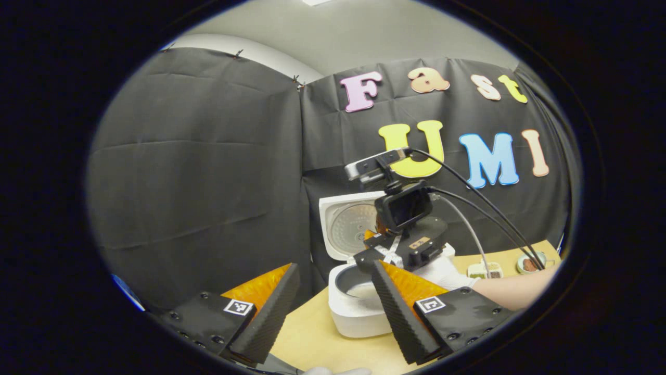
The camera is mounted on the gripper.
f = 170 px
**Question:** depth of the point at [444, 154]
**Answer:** That's 748 mm.

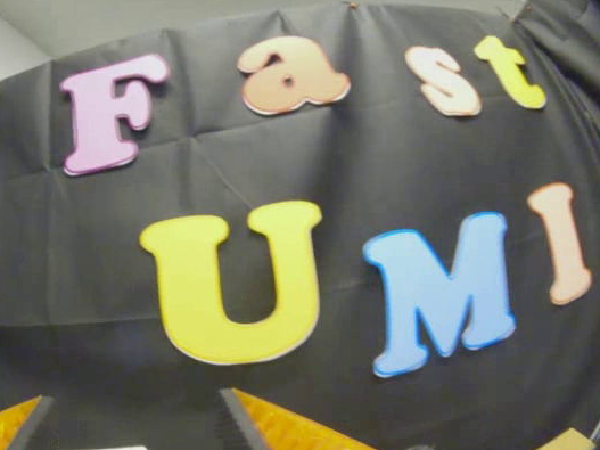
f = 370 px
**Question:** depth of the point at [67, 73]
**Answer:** That's 834 mm.

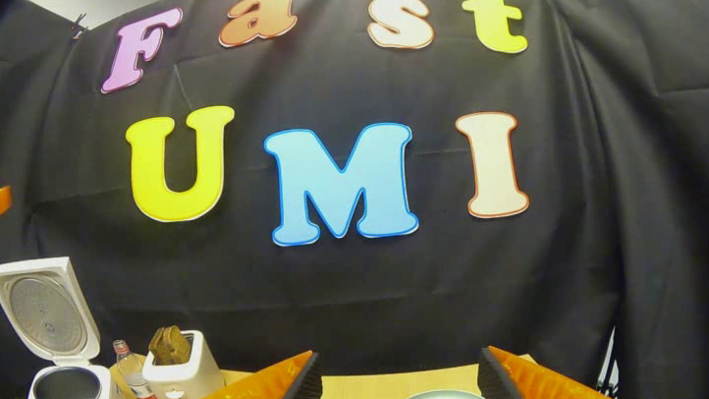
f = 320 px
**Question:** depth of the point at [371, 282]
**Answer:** That's 720 mm.

